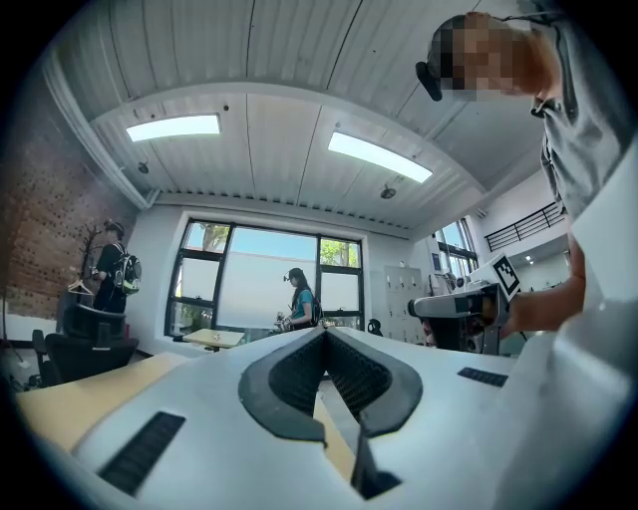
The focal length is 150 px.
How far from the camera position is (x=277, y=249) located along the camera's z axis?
278.8 cm

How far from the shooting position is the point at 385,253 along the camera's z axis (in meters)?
3.130

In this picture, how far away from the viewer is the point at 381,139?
4.602ft

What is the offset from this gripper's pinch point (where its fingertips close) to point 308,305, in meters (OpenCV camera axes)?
(-0.184, 0.526, 1.594)

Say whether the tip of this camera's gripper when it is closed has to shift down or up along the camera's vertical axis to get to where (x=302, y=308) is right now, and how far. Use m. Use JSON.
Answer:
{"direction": "down", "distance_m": 0.569}

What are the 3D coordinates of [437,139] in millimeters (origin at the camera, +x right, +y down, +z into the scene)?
(1331, -1365, 1254)

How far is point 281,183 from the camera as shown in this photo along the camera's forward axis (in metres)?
2.130

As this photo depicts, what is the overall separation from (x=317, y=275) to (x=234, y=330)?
175.2 centimetres

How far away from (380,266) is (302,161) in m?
2.386

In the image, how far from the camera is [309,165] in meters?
1.818

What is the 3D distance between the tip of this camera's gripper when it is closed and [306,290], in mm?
1778

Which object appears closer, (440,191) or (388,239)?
(440,191)

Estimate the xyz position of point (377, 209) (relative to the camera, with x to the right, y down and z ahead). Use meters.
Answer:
(1.020, -0.880, 2.712)

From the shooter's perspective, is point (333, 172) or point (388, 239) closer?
point (333, 172)

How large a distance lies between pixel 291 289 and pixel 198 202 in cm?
229.9

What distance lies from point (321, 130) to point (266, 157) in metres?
0.776

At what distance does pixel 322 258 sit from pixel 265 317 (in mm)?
1516

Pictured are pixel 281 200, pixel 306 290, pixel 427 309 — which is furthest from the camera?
pixel 281 200

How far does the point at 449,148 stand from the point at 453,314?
2305mm

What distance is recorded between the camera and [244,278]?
2.444 metres

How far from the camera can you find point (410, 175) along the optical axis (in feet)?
4.819

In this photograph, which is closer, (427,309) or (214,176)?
(427,309)

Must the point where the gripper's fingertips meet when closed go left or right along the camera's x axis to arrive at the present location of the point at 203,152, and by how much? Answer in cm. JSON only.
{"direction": "left", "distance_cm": 157.2}

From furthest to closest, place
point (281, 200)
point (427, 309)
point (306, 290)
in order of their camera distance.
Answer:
point (281, 200), point (306, 290), point (427, 309)

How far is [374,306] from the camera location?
2.684m

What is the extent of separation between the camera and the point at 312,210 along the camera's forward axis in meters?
2.757

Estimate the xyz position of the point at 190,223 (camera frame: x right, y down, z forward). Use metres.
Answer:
(-2.586, -0.630, 2.352)
